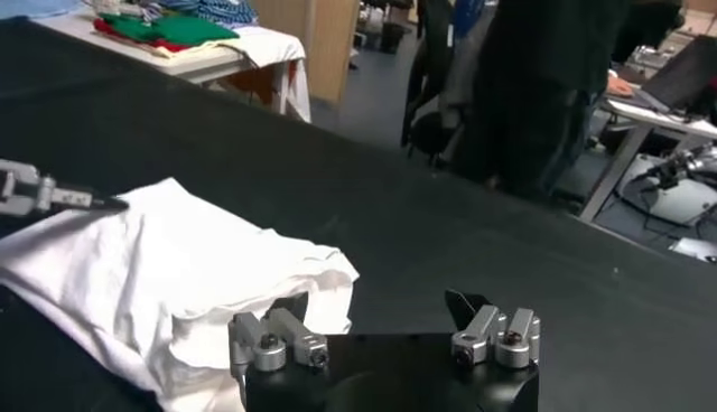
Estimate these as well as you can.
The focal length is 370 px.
Prompt: Is the point at [575, 310] nearer the camera than the rumpled shirt near [168, 258], or is it the reverse?
Response: The rumpled shirt near [168, 258]

Prompt: What depth does the camera see the point at [585, 364] at?
Response: 14.3 inches

Prompt: does the point at [654, 181] sit further than 200 inches away from the lens
(Y/N)
Response: N

Prompt: Estimate how far from the lens the point at [83, 347] is.
Response: 11.5 inches

